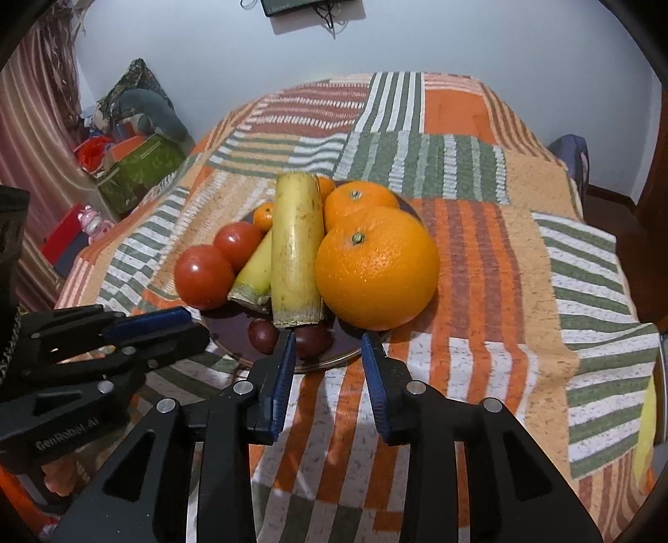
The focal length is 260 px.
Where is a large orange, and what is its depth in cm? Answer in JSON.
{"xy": [376, 262], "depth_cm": 11.3}
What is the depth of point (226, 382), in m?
0.158
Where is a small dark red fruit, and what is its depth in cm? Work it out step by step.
Position in the image: (263, 334)
Edges: (257, 350), (267, 319)
Apparent size = sqrt((267 - 257)^2 + (350 - 319)^2) = 33 px
Physical size ≈ 2.0 cm
Depth = focal length * physical size / apparent size = 260 * 2.0 / 33 = 15.8 cm
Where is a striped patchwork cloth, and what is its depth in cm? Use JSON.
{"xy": [530, 321], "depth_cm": 13.0}
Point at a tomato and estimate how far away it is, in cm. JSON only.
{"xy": [203, 272], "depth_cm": 16.7}
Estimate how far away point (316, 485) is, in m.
0.100
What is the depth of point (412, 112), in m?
0.331
